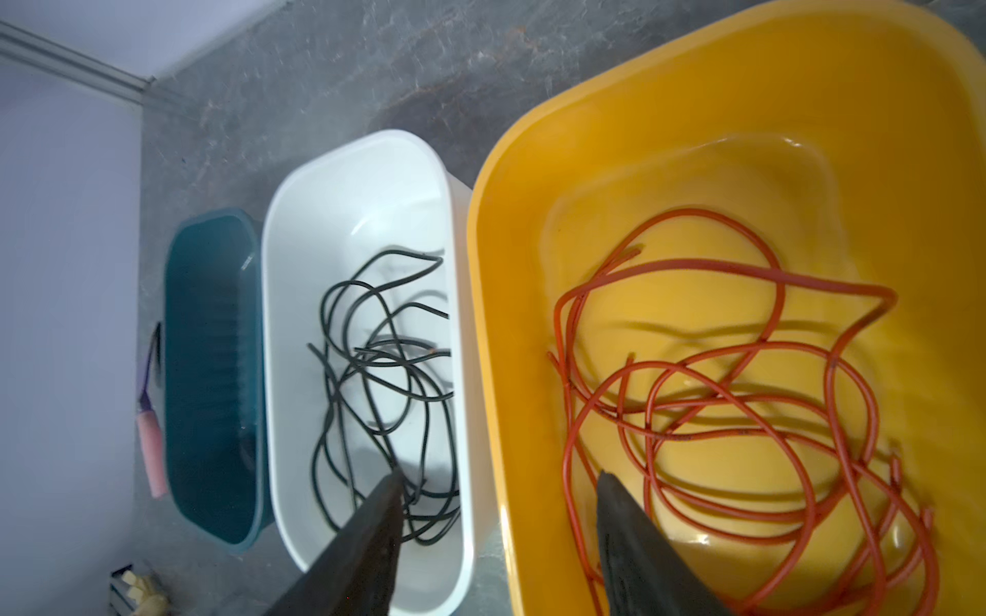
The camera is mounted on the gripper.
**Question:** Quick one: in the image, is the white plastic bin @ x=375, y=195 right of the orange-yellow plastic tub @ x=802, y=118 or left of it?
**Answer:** left

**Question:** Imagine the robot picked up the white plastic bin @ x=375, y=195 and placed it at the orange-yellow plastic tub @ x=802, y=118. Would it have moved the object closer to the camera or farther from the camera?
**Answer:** closer

